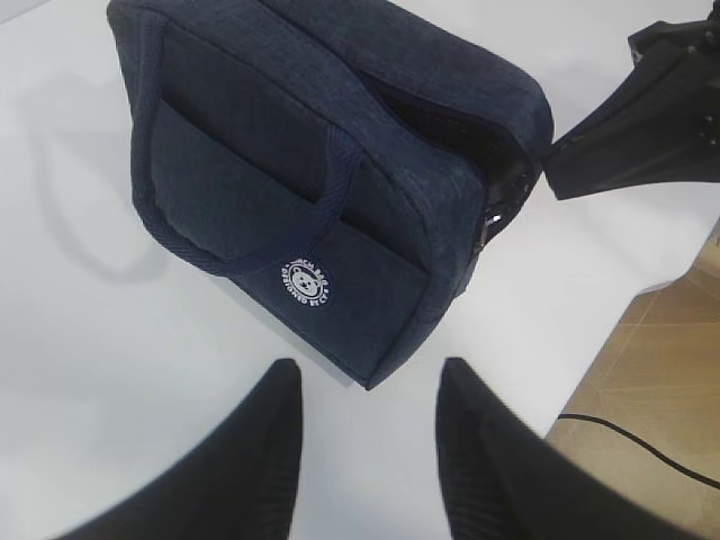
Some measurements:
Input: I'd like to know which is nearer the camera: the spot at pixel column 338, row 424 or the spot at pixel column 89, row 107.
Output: the spot at pixel column 338, row 424
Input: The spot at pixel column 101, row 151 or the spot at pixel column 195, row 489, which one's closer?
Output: the spot at pixel column 195, row 489
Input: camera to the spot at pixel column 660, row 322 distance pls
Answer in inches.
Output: 50.9 inches
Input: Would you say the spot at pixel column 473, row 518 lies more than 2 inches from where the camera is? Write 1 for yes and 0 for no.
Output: 1
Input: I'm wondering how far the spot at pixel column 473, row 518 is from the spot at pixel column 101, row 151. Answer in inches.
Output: 16.9 inches
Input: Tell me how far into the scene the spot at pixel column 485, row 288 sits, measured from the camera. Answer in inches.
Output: 16.6 inches
